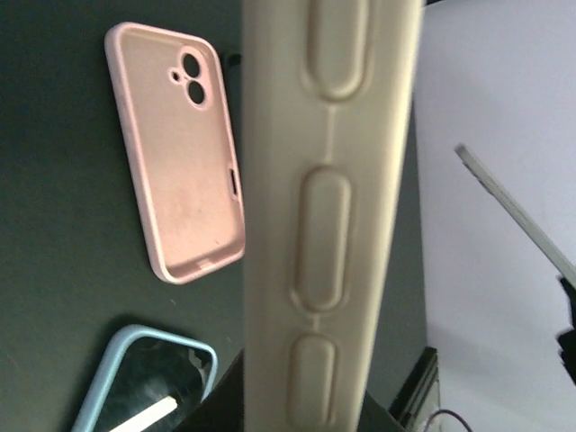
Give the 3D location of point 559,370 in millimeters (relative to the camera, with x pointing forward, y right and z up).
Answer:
(632, 488, -274)

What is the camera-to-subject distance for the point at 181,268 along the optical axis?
22.4 centimetres

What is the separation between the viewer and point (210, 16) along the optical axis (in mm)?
251

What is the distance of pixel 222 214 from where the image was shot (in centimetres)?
25.4

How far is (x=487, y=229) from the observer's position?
660 mm

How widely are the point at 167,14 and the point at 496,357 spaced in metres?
0.781

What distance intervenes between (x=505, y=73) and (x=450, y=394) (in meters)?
0.643

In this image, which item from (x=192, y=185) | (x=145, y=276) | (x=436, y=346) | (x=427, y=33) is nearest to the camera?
(x=145, y=276)

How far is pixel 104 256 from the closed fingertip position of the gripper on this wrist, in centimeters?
13.7

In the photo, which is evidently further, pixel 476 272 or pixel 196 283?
pixel 476 272

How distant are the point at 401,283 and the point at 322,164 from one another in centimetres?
59.0

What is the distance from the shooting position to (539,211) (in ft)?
2.013

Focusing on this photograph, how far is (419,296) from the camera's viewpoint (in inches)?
26.61

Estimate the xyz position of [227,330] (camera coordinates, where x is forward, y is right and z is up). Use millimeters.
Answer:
(264, -46, -84)

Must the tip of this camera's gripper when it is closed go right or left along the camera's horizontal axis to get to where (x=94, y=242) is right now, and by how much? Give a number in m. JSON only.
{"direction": "left", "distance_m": 0.103}

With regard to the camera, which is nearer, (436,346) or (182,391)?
(182,391)

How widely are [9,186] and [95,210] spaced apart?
3.9 cm

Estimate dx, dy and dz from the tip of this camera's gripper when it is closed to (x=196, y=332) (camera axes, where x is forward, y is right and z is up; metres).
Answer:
(0.144, -0.064, -0.045)

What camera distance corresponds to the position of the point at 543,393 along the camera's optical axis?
651 millimetres

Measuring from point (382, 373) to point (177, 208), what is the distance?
435mm

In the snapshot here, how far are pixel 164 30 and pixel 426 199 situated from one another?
0.611 meters

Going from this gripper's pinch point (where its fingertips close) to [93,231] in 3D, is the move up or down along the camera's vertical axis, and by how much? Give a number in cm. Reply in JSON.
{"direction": "up", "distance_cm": 2.6}

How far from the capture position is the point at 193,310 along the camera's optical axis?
23.8cm

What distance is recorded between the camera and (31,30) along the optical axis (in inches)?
6.36

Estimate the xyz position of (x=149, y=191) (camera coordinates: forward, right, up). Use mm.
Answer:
(207, -82, 16)

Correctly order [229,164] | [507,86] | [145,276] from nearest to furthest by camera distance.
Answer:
[145,276]
[229,164]
[507,86]
